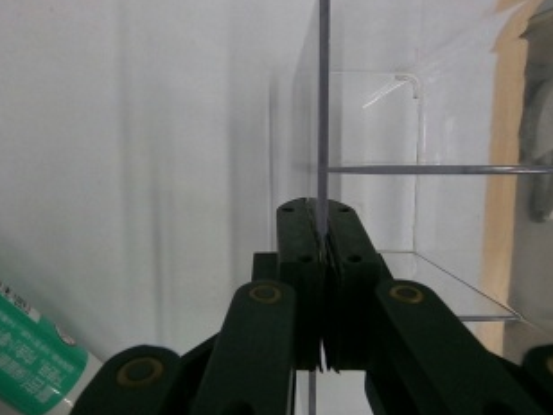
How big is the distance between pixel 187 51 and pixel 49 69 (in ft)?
0.173

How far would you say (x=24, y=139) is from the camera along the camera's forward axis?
0.133 meters

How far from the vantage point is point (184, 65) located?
6.38 inches

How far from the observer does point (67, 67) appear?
5.44 inches

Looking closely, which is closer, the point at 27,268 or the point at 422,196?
the point at 27,268

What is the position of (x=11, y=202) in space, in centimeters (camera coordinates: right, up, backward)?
(-9.0, 0.2, -13.2)

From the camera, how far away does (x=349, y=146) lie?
220 millimetres

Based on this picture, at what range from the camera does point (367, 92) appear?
0.220 metres

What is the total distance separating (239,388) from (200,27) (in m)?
0.154

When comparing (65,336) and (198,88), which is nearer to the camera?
(65,336)

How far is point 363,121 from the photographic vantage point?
222 millimetres

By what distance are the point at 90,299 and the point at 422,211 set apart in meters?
0.189

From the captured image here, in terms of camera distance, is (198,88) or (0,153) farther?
(198,88)

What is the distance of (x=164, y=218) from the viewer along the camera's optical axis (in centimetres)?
16.3

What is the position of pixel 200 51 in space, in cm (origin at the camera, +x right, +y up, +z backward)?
(-3.2, 6.6, -16.5)

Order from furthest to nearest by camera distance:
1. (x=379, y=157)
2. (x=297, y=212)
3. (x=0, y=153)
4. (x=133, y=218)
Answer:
(x=379, y=157) → (x=133, y=218) → (x=0, y=153) → (x=297, y=212)

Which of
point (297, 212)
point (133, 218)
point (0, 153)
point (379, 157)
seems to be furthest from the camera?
point (379, 157)

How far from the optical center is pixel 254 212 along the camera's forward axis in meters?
0.188

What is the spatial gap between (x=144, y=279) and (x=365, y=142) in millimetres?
140

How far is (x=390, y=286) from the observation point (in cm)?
7.2

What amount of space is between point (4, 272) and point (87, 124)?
58 millimetres

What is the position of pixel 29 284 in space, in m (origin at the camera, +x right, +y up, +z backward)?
(-0.087, -0.027, -0.137)

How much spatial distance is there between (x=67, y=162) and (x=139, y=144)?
0.027 meters
